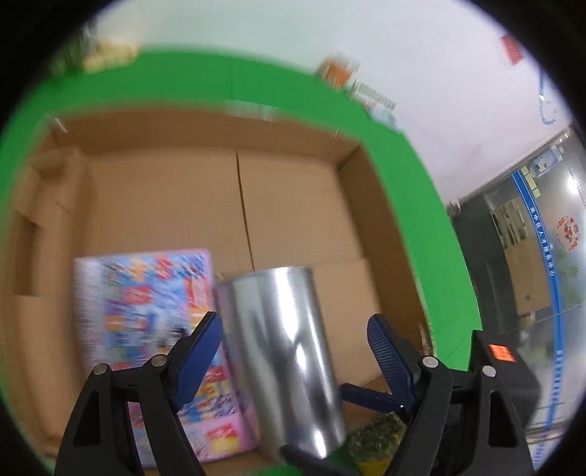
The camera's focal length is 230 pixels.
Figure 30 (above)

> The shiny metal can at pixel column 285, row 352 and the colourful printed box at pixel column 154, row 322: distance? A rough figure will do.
roughly 4 inches
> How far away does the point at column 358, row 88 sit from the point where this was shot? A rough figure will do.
roughly 22 inches
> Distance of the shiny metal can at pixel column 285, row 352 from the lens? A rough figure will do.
roughly 5 inches
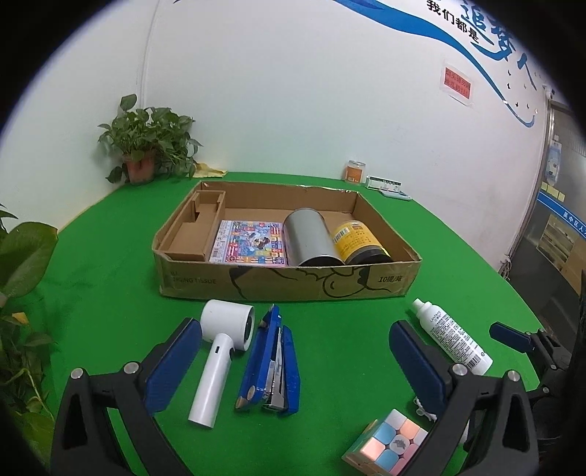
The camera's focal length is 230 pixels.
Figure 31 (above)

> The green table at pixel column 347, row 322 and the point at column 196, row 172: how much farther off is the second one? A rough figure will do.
roughly 22 inches
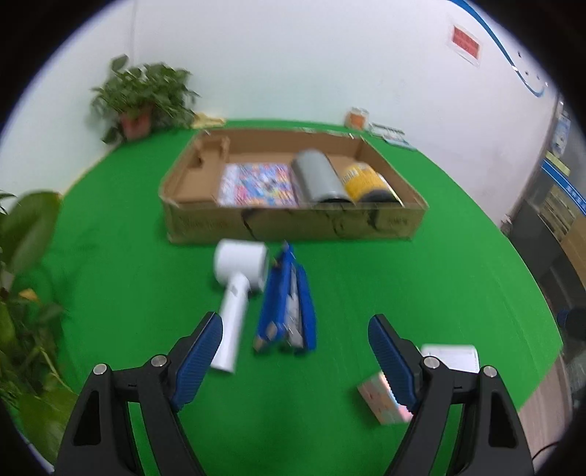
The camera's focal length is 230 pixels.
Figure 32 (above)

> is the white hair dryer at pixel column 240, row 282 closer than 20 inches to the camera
yes
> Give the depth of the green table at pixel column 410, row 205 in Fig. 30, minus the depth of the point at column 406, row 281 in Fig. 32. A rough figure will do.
5 inches
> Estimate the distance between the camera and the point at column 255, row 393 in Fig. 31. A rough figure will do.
roughly 7 inches
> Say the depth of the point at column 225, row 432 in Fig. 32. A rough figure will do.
roughly 6 inches
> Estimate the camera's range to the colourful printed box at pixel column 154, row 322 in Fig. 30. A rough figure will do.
roughly 6 inches
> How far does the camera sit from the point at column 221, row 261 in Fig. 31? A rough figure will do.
roughly 14 inches
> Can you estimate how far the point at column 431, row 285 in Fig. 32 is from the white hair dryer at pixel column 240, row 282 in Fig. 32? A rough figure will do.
roughly 12 inches
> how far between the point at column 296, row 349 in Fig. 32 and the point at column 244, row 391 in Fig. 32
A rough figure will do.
roughly 3 inches
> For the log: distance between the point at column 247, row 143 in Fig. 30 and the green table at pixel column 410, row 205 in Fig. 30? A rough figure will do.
roughly 14 inches
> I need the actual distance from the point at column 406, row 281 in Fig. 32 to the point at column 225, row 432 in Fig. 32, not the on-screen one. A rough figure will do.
roughly 12 inches
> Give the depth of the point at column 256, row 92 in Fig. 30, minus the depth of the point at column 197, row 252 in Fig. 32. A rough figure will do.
2 inches
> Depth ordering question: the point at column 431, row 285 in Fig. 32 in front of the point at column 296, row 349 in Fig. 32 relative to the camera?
no
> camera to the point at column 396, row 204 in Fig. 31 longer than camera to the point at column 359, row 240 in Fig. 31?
yes
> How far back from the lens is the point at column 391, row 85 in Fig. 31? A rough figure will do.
roughly 30 inches
